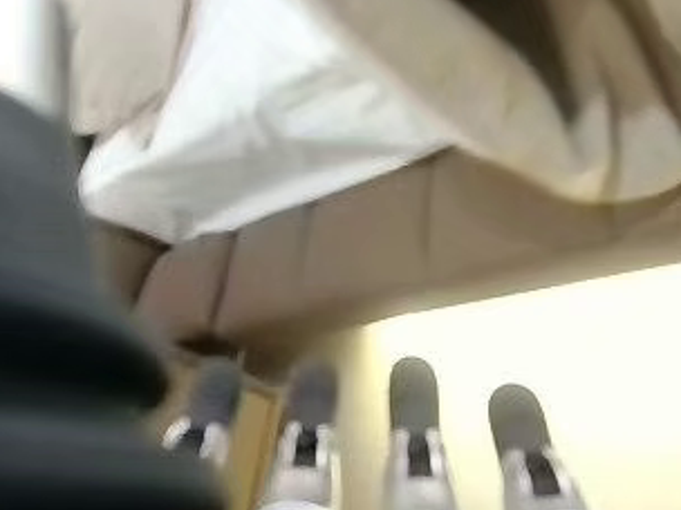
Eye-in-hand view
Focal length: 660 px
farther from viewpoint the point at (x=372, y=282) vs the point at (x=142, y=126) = the point at (x=142, y=126)
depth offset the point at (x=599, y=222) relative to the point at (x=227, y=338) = -36.6cm
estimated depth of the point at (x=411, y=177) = 77.9cm
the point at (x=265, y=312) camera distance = 89.3cm
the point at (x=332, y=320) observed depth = 86.7cm
